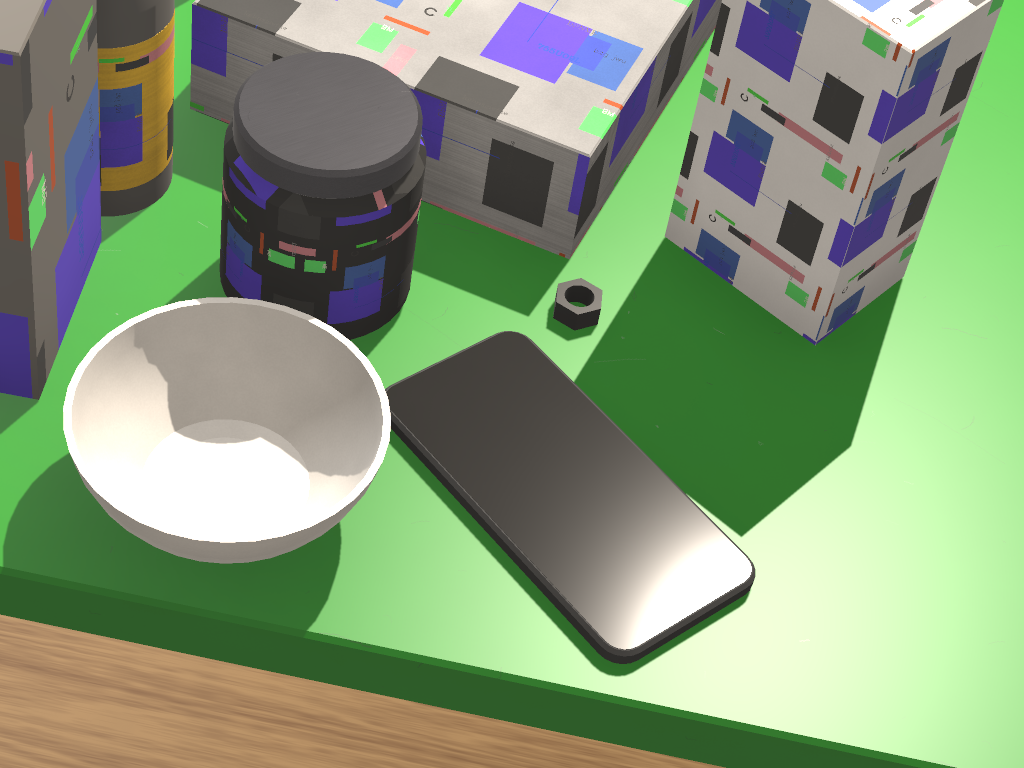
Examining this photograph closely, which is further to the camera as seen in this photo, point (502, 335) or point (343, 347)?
point (502, 335)

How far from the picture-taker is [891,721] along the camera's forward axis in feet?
2.651

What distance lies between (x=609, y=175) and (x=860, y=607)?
0.235 metres

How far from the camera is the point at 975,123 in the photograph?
1.051 m

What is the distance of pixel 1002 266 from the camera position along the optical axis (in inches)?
38.76

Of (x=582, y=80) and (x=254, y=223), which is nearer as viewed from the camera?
(x=254, y=223)

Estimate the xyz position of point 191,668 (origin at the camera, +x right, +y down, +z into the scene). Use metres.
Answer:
(-0.227, 0.202, 1.541)

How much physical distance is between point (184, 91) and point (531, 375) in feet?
0.754

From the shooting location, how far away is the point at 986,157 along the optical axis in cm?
103.5

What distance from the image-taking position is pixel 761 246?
3.043ft

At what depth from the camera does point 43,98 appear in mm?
775

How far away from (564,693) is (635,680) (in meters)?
0.027

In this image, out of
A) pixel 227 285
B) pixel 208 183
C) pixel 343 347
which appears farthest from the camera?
pixel 208 183

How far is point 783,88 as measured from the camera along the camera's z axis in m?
0.872

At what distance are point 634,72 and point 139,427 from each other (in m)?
0.271

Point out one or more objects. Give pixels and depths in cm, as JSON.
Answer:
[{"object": "nut", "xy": [580, 295], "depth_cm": 93.2}, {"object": "jar", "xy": [323, 190], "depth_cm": 83.4}]

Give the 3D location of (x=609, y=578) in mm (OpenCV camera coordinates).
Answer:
(37, 74, 826)

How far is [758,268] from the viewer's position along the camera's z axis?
0.936 meters
